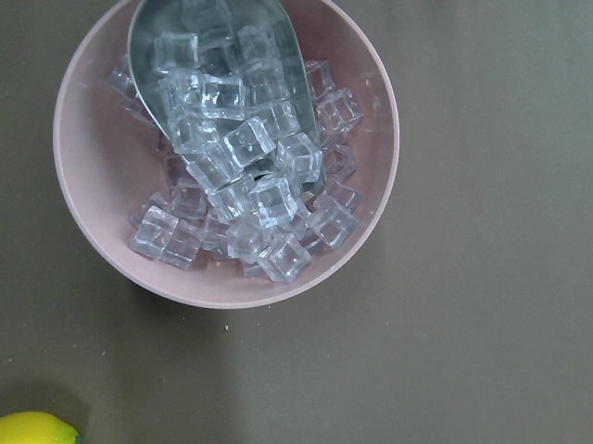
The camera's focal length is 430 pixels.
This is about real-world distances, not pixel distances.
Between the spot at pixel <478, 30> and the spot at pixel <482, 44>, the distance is 1.3 cm.
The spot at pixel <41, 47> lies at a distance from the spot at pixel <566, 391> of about 51.1 cm.
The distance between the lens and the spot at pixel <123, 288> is 34.1 cm.
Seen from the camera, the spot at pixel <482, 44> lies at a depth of 35.2 cm.
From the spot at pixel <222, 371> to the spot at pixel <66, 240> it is 16.3 cm.
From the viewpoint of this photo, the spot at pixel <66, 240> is 34.0 cm away.
